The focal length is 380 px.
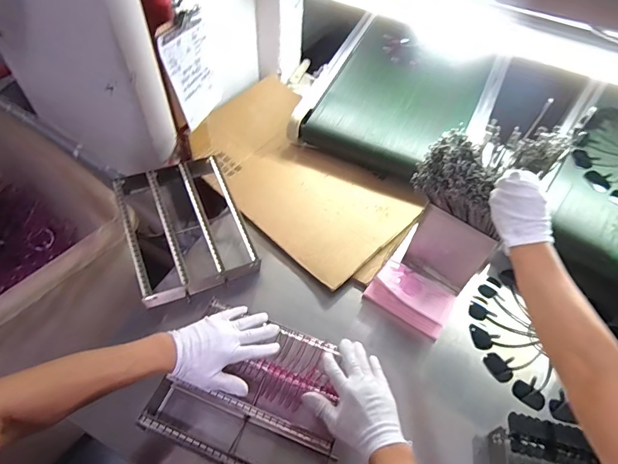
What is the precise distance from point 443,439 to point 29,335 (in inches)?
40.34

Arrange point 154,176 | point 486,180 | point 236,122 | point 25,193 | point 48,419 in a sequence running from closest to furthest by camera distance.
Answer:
1. point 48,419
2. point 486,180
3. point 154,176
4. point 236,122
5. point 25,193

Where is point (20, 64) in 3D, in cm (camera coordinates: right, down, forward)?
(-82.6, -48.1, 107.9)

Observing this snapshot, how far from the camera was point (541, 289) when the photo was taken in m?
0.493

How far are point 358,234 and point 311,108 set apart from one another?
38.6 cm

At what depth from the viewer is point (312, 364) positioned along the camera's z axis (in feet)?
2.097

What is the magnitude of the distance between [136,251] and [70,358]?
1.052 ft

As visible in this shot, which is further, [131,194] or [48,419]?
[131,194]

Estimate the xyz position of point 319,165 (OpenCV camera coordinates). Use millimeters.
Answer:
(30, -183, 1044)

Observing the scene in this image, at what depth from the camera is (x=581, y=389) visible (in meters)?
0.407

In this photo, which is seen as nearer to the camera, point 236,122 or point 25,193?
point 236,122

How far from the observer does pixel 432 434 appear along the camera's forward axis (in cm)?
102.4

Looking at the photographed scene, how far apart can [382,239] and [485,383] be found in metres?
0.361

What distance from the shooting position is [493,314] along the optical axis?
2.730 feet

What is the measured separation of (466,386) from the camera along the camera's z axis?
28.87 inches

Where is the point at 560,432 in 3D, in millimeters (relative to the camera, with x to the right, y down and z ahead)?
(393, 314, 595)

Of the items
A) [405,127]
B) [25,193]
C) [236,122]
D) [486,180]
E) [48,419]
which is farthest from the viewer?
[25,193]

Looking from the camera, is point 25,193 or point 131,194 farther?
point 25,193

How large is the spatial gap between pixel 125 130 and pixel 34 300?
497 millimetres

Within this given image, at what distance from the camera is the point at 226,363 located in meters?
0.593

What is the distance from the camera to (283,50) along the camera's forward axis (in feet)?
3.841

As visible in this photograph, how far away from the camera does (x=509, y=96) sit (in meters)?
1.055

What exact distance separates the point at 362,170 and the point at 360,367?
0.567 m
